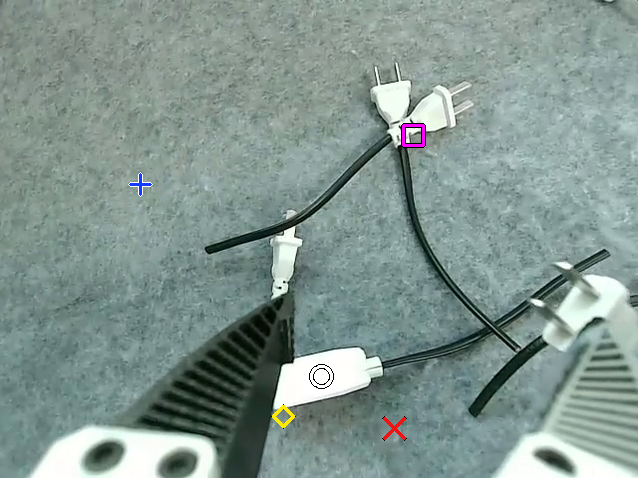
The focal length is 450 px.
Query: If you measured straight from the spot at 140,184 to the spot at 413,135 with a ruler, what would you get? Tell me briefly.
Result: Approximately 17 centimeters.
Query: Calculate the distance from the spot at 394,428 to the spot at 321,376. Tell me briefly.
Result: 5 centimeters or so.
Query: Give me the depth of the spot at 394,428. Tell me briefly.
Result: Around 23 centimeters.
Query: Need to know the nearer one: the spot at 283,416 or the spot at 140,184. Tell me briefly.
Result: It looks like the spot at 283,416 is nearer.
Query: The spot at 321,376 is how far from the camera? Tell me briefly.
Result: I'd say 21 centimeters.
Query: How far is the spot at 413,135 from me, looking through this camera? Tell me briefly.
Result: Roughly 27 centimeters from the viewpoint.
